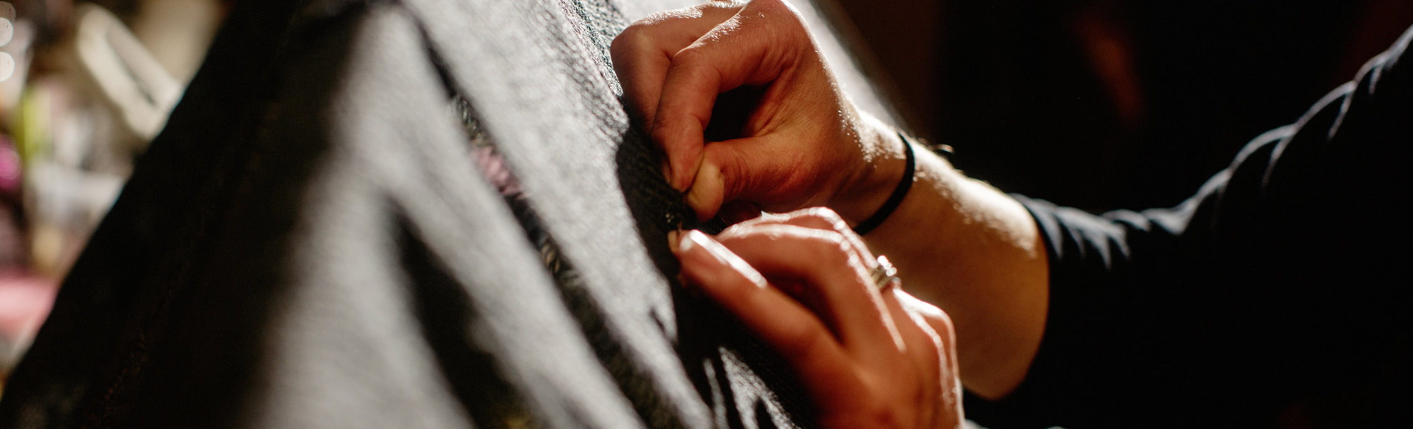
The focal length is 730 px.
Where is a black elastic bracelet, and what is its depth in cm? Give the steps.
Position in the image: (892, 198)
Edge pixels: (862, 234), (912, 144)
Apparent span = √((912 - 862)² + (234 - 144)²) = 103 px
True span ≈ 5.2 cm
Depth = focal length × true span / apparent span = 730 × 5.2 / 103 = 36.9 cm
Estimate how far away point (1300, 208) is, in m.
0.371
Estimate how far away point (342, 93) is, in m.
0.149
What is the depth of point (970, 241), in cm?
39.8
